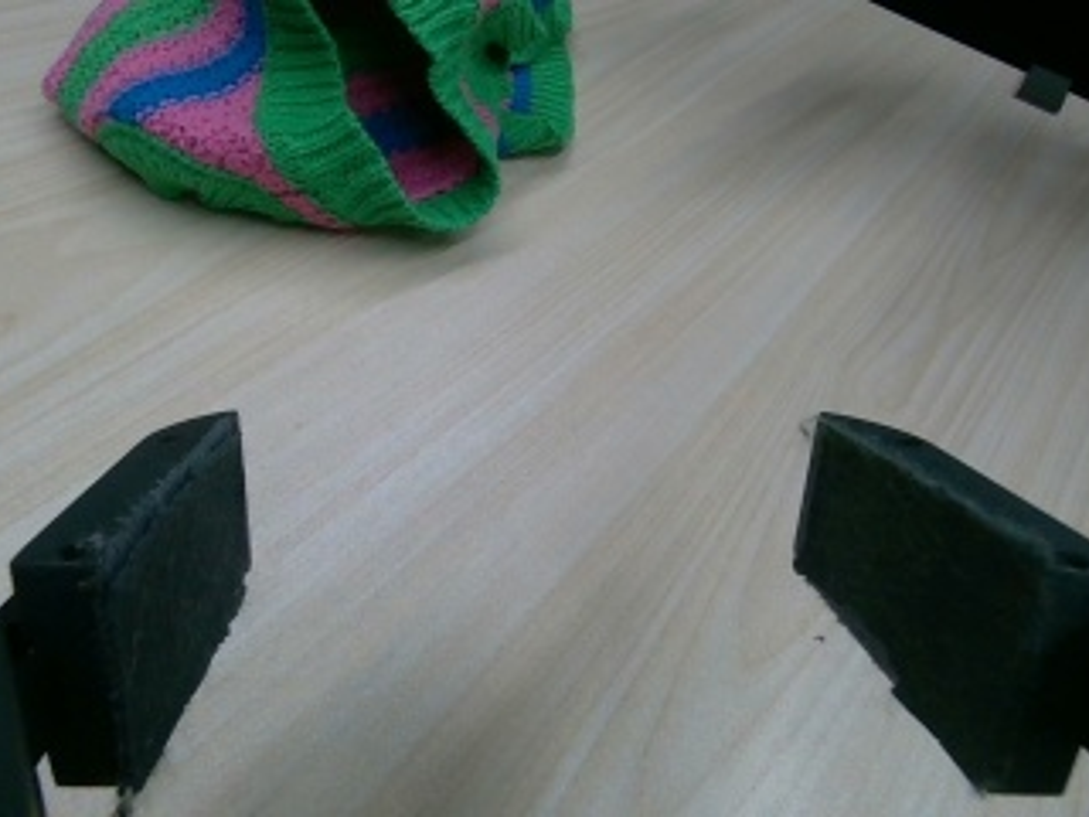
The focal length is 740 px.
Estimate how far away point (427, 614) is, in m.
0.142
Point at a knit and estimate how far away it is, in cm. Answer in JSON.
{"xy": [301, 103], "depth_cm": 18.2}
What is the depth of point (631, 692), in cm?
13.8
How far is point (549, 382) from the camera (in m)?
0.184
